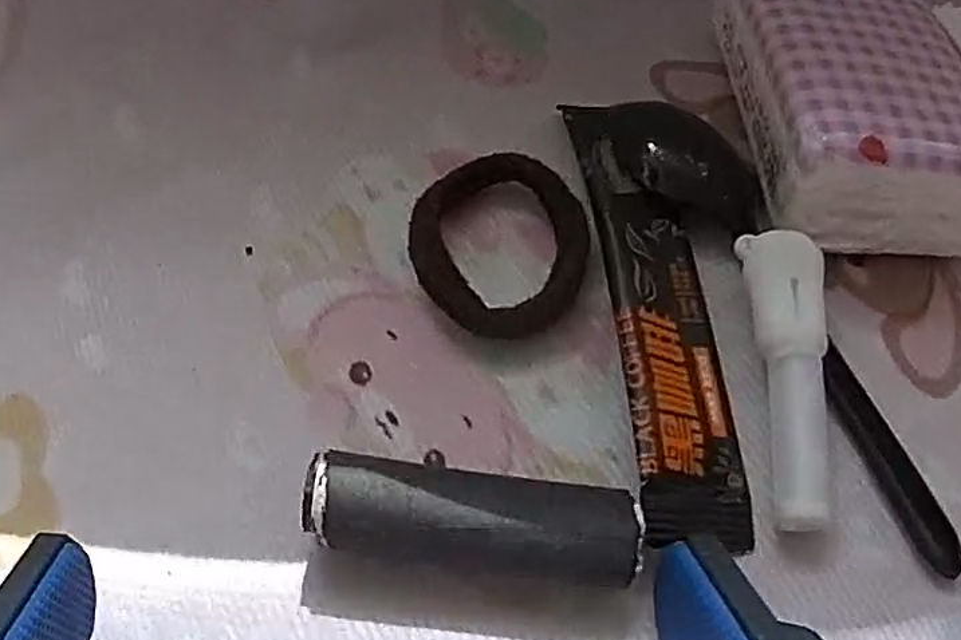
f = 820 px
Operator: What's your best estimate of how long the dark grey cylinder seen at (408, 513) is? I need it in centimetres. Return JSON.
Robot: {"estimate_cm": 5.2}
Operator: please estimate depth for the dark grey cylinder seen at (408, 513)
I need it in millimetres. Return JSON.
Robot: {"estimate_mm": 119}
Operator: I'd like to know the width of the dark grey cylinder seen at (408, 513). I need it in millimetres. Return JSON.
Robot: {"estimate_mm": 15}
